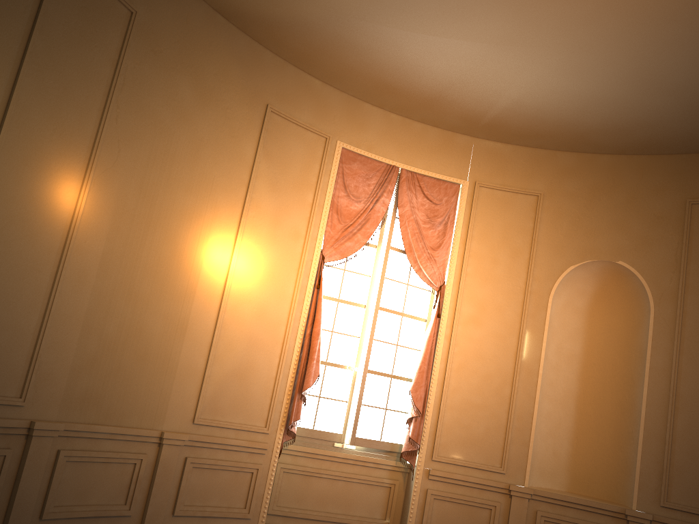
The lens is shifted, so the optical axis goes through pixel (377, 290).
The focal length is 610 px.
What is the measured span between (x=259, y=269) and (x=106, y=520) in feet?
7.39

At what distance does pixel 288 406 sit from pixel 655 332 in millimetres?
3424

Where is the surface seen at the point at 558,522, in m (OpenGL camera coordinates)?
(1.63, -2.11, -5.47)

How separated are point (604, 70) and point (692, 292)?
2184 millimetres

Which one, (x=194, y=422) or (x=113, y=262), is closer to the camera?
(x=113, y=262)

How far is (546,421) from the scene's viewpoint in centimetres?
597

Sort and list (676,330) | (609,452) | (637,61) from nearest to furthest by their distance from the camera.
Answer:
1. (637,61)
2. (676,330)
3. (609,452)

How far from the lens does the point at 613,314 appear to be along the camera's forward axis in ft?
20.3

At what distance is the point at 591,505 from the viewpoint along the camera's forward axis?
213 inches

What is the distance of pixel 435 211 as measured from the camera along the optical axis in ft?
19.9

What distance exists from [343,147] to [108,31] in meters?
2.32

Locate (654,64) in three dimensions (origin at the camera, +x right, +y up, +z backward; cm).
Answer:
(212, 172, -463)

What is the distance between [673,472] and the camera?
524cm

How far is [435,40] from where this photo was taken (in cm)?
483

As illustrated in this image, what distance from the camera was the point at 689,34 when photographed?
4235mm

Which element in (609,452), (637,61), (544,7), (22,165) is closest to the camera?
(22,165)

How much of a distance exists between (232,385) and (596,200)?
12.9ft

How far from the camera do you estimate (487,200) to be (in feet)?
20.3

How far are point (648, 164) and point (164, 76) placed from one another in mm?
4534

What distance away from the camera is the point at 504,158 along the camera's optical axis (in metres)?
6.29

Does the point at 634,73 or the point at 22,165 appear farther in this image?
the point at 634,73

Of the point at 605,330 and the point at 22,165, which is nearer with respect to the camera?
the point at 22,165

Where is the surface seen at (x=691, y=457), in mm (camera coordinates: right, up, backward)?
(2697, -1438, -5194)
